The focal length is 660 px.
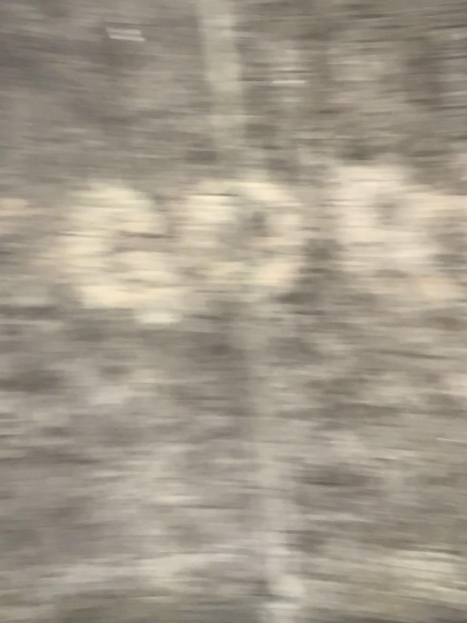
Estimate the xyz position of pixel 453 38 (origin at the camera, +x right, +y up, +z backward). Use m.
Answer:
(0.65, 0.80, -1.89)

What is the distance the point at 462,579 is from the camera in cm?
198

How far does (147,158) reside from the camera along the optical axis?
1.99 m

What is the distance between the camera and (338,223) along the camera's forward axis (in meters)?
1.95

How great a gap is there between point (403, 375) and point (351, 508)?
0.43 meters

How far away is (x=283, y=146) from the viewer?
1.95m

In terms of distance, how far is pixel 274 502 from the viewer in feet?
6.60

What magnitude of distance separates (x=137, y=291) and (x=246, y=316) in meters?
0.34

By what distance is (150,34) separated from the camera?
1.96m

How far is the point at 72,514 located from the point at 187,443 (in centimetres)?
42

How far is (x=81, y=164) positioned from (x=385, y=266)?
37.9 inches

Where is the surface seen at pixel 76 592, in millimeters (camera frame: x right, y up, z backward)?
(-480, -855, -2092)

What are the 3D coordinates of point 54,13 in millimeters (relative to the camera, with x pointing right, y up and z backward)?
(-542, 900, -1989)

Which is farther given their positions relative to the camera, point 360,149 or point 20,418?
point 20,418

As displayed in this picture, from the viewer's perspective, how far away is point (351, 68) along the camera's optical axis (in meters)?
1.92

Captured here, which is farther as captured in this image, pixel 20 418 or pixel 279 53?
pixel 20 418

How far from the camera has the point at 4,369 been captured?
208 cm

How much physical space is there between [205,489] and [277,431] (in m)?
0.28

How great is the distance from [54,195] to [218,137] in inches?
20.9

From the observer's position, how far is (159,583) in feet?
6.77
